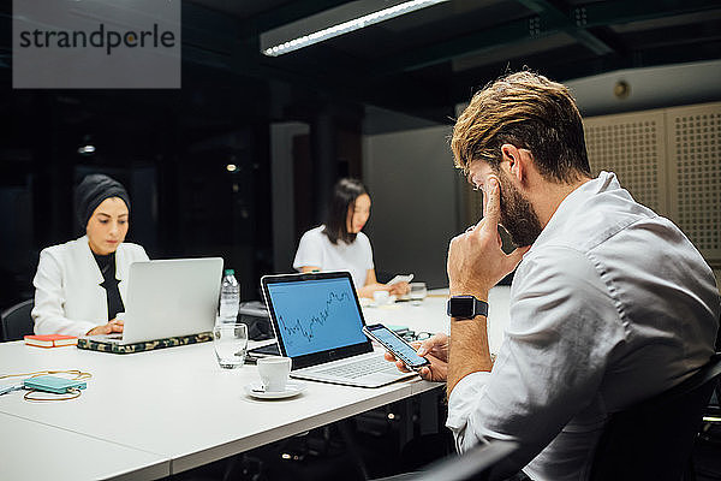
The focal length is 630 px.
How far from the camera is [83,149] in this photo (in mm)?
4168

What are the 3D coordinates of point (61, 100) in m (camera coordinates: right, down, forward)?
(-1.92, -0.90, 4.07)

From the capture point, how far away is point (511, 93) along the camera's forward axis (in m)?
1.38

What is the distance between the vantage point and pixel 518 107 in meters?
1.34

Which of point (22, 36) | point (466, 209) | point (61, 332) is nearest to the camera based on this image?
point (61, 332)

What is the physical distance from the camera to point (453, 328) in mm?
1378

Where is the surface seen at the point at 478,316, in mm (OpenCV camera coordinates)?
(256, 165, 1366)

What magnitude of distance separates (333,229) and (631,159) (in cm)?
260

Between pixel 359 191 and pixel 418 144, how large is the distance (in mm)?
2315

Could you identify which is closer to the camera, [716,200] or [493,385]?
[493,385]

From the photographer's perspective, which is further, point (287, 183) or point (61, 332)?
point (287, 183)

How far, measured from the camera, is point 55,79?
158 inches

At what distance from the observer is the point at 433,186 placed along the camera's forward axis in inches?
249

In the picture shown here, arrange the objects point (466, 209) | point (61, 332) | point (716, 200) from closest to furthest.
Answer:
point (61, 332) → point (716, 200) → point (466, 209)

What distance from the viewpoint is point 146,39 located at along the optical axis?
4.34 meters

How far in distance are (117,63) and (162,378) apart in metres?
3.29

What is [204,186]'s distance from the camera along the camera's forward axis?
4902 millimetres

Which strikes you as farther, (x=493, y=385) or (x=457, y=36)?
(x=457, y=36)

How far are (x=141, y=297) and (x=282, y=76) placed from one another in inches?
137

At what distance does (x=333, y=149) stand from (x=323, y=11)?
70.7 inches

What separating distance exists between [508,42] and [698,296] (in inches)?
160

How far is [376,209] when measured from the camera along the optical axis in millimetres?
6555

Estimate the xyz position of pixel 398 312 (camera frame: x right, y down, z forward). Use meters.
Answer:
(0.18, 0.34, 2.99)
